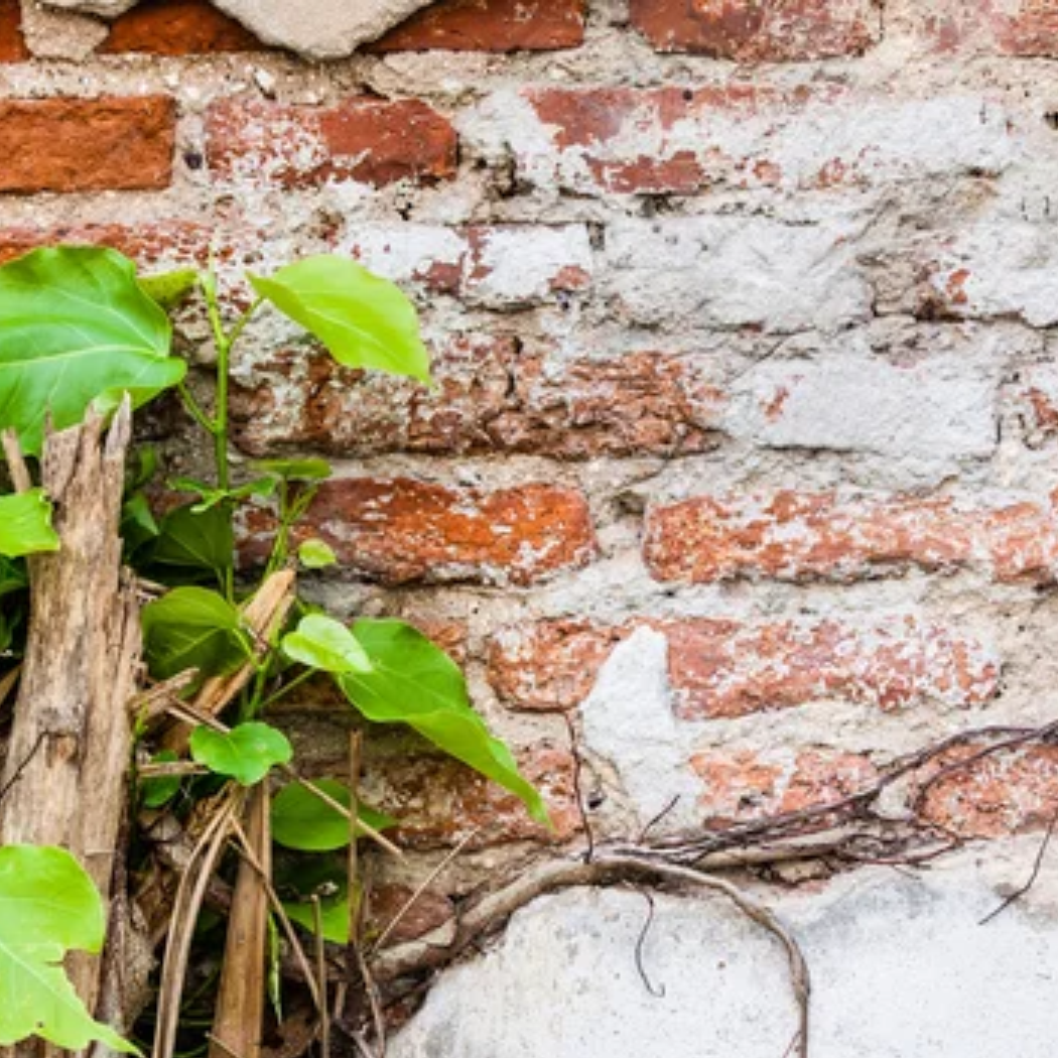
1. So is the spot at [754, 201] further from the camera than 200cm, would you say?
Nope
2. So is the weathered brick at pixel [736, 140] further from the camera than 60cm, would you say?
Yep
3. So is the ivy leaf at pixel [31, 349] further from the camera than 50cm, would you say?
Yep
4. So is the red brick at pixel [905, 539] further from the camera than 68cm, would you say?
Yep
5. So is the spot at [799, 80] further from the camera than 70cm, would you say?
Yep
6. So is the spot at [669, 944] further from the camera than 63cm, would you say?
Yep
